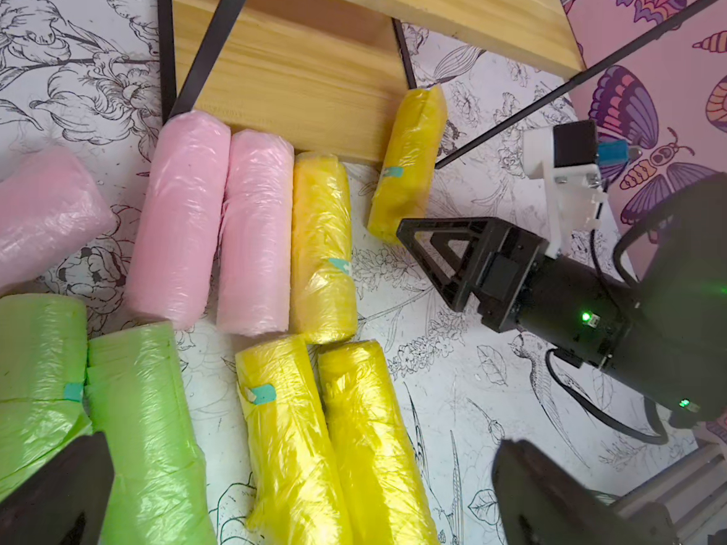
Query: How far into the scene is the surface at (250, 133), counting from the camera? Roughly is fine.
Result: 0.30 m
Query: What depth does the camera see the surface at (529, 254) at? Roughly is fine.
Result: 0.29 m
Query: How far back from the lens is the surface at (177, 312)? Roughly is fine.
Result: 0.25 m
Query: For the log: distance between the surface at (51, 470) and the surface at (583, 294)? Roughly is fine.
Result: 0.29 m
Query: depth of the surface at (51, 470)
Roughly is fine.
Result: 0.07 m
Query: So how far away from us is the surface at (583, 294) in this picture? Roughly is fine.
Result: 0.29 m
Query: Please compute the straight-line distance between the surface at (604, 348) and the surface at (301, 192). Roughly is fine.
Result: 0.22 m
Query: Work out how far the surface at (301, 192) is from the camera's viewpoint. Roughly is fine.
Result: 0.32 m
